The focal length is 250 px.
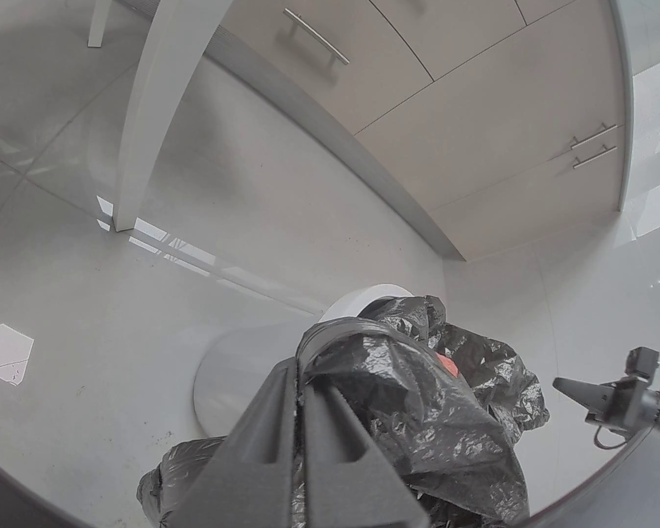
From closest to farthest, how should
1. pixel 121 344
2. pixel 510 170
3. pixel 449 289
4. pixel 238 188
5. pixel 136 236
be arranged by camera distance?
pixel 121 344 → pixel 136 236 → pixel 238 188 → pixel 510 170 → pixel 449 289

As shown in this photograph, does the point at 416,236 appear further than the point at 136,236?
Yes

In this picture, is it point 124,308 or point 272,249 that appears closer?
point 124,308

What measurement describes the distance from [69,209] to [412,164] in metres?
0.72

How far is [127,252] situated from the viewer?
0.870ft

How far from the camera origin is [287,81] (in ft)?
1.62

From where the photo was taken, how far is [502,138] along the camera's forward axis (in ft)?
1.70

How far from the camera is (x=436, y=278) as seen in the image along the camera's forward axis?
1.04 meters

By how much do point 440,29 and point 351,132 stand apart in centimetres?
29.8

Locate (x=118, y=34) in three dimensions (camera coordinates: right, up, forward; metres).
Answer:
(-0.403, 0.446, 0.263)

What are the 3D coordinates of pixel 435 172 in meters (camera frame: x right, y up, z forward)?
(0.295, 0.241, 0.649)

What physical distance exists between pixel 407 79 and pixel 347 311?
0.49 meters

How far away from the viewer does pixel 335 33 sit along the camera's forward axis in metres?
0.36

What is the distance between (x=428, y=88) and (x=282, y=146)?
1.140 feet

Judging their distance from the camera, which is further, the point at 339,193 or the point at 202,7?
the point at 339,193

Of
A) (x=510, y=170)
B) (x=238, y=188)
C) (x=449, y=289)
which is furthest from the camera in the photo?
(x=449, y=289)

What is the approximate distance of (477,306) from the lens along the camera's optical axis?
958mm

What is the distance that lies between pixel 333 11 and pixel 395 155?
0.37 metres

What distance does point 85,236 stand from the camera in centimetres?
22.6

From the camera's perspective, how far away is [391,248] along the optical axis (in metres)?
0.80

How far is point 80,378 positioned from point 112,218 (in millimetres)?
206

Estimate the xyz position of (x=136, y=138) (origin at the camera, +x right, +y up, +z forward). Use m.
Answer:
(-0.134, 0.086, 0.131)

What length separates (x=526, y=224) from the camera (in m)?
0.79
